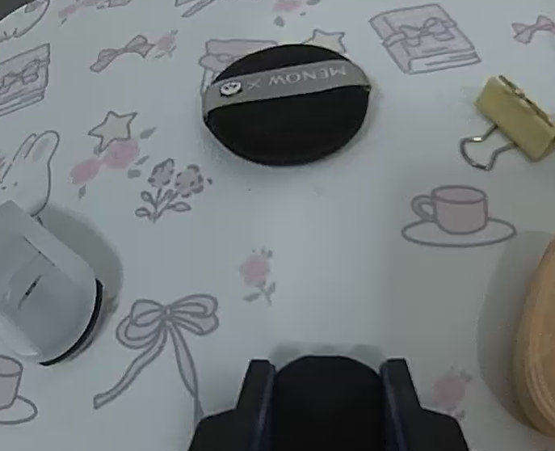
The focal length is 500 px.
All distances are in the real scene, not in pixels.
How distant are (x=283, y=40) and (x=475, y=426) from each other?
0.518 feet

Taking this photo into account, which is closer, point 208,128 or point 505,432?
point 505,432

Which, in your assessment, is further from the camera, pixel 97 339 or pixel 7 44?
pixel 7 44

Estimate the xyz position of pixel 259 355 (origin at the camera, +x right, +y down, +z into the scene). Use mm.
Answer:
(-5, 35, 132)

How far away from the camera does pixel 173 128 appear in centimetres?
17.4

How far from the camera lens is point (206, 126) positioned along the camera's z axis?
0.161m

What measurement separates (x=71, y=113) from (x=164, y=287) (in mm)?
90

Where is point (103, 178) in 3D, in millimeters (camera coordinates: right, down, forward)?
(-62, -17, 167)

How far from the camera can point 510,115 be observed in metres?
0.154

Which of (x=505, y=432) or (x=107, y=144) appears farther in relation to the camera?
(x=107, y=144)

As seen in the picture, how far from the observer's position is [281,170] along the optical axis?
160 mm

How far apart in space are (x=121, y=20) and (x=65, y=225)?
0.110m

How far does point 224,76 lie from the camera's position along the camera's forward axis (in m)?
0.168

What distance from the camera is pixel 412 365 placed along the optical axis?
0.126 meters

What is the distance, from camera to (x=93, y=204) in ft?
0.532

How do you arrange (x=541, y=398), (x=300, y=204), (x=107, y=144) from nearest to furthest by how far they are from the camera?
1. (x=541, y=398)
2. (x=300, y=204)
3. (x=107, y=144)

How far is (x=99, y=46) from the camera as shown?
0.672ft

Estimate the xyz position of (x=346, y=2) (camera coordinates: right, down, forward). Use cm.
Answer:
(2.9, -9.9, 20.3)

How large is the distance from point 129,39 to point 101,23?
0.082ft

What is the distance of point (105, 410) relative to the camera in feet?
0.419

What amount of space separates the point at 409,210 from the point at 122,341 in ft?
0.312

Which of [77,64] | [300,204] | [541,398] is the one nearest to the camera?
[541,398]

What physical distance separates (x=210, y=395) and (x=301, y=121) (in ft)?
0.286
